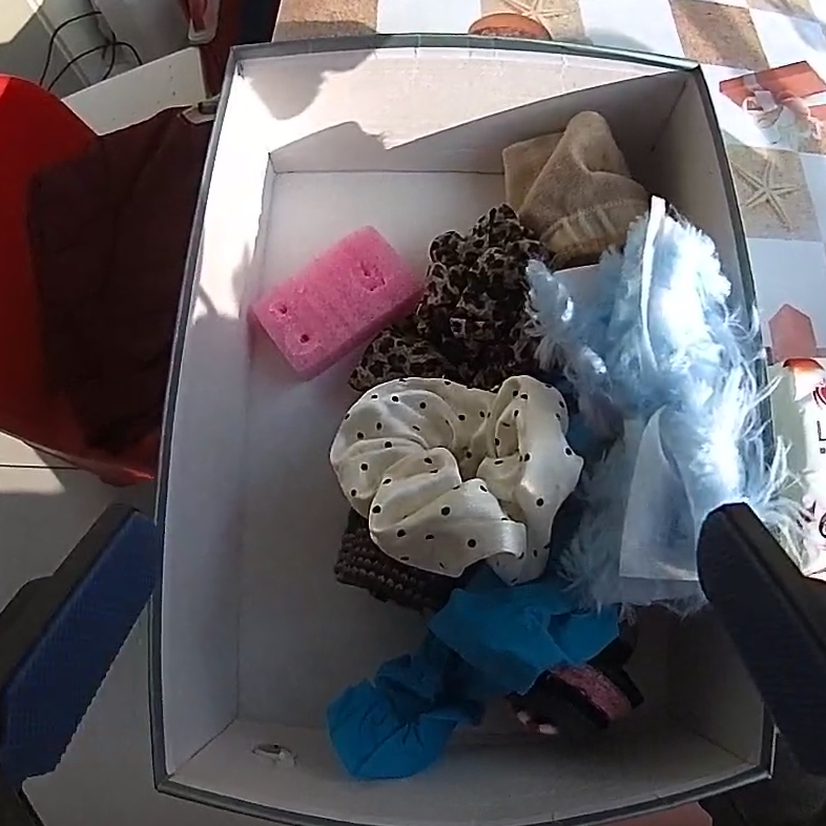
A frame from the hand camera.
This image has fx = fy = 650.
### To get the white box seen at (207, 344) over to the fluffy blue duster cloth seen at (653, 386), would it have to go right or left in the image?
right

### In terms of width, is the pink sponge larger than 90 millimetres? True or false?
false

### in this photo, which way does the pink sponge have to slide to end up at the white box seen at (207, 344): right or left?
left

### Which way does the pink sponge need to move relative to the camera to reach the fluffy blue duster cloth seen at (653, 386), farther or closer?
closer

